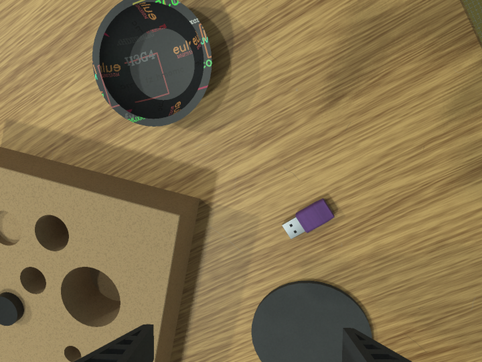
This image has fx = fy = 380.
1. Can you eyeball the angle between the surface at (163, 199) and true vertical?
0 degrees
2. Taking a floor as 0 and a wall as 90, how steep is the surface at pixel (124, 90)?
53 degrees
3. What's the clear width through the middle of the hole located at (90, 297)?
5 centimeters
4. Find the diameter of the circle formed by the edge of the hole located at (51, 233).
3 centimeters
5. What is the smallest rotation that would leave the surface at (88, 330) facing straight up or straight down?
0 degrees
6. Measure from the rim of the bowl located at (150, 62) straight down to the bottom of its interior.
2 centimeters
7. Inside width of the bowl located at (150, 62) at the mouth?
7 centimeters
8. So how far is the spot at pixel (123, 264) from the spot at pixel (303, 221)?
12 centimeters
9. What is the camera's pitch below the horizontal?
73 degrees
